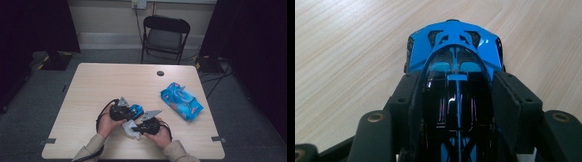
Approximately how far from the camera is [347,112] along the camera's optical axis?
0.134 meters

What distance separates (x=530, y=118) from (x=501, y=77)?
0.024 metres

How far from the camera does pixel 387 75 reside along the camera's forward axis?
0.146 m

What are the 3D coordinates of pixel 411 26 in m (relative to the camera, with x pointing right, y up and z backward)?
(-0.024, 0.049, -0.167)

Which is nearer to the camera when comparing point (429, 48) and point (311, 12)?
point (429, 48)

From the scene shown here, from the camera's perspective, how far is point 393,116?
0.229ft

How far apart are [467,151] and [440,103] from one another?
24 mm

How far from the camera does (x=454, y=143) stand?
8.3 cm

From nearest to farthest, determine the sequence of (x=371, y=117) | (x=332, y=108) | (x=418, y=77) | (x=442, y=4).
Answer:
(x=371, y=117) → (x=418, y=77) → (x=332, y=108) → (x=442, y=4)

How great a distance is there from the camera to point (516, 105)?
0.068 metres

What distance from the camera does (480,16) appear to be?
173 mm

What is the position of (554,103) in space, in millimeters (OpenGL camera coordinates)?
(86, -16, -139)

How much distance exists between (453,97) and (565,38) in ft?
0.453

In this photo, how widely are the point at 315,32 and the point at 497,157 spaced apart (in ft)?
0.569

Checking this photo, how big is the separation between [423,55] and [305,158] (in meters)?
0.076

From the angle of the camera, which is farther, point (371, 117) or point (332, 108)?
point (332, 108)

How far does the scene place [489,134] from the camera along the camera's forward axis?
0.087m

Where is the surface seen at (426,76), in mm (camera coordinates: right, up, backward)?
(-7, 3, -103)

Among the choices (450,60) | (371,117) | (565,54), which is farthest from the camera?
(565,54)

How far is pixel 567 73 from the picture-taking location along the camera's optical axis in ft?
0.489

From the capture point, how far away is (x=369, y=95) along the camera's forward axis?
0.457 feet

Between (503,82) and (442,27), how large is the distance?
0.237 ft
